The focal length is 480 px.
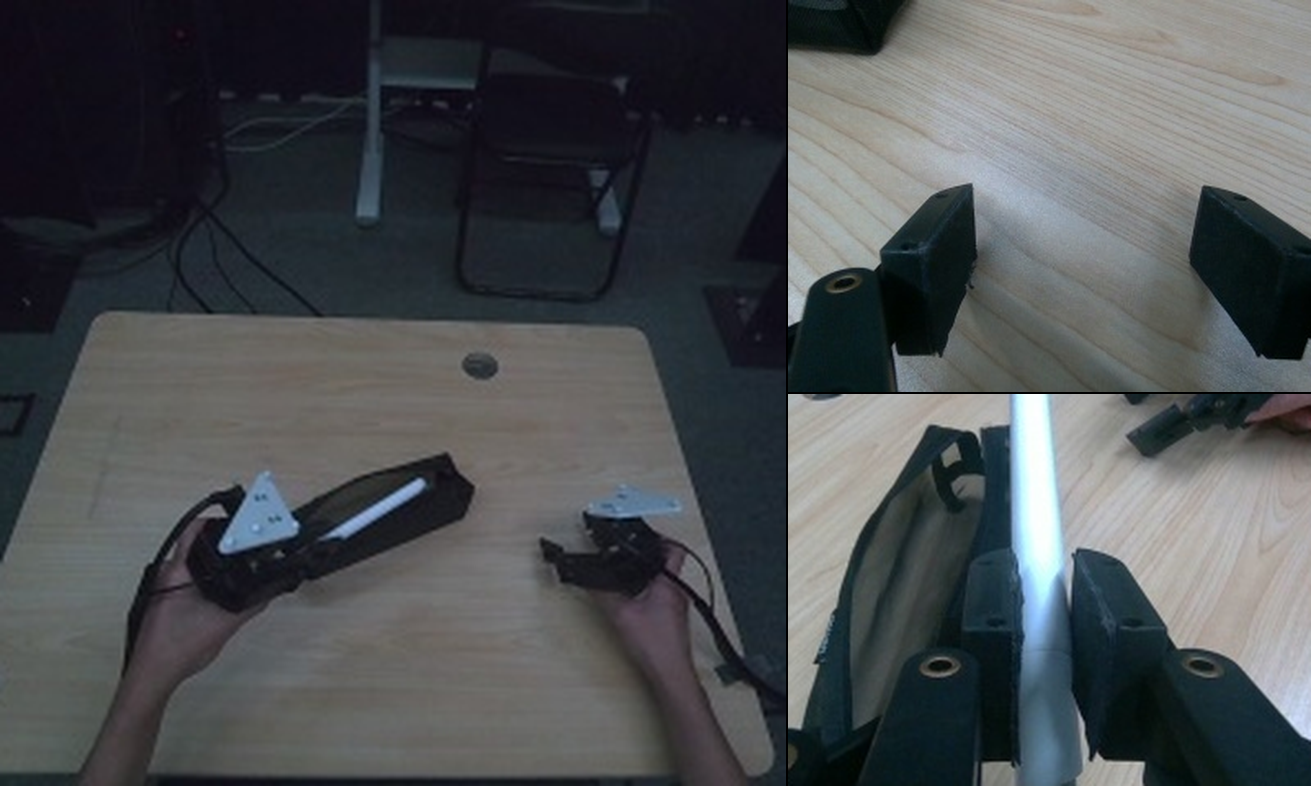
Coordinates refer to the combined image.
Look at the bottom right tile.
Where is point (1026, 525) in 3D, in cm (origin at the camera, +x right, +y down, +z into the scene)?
(-0.6, -1.7, 12.6)

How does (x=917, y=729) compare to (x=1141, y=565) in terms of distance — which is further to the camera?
(x=1141, y=565)

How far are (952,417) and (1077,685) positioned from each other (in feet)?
1.137

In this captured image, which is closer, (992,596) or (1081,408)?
(992,596)

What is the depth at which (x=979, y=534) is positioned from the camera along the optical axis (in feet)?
0.714

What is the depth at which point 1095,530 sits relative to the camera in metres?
0.318

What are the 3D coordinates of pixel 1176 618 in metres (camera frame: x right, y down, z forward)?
(0.071, 0.016, 0.280)

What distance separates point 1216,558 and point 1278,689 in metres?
0.086

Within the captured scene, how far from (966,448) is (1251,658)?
206mm

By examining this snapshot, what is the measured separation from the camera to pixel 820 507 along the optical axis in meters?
0.328

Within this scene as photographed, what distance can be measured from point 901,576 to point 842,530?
2.77 inches

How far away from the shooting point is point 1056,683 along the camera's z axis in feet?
0.315

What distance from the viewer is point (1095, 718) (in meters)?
0.085

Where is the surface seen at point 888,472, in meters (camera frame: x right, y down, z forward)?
(-0.121, -0.089, 0.350)

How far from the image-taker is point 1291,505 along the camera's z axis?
33.4cm

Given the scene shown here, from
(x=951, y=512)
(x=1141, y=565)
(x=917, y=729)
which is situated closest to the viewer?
(x=917, y=729)

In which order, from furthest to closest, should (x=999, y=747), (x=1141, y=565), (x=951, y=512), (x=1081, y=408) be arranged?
1. (x=1081, y=408)
2. (x=951, y=512)
3. (x=1141, y=565)
4. (x=999, y=747)

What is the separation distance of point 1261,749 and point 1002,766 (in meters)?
0.188

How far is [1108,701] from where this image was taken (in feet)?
0.267

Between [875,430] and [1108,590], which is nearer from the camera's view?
[1108,590]

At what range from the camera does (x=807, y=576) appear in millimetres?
292

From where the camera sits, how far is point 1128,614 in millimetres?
81

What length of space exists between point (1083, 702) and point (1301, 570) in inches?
10.07
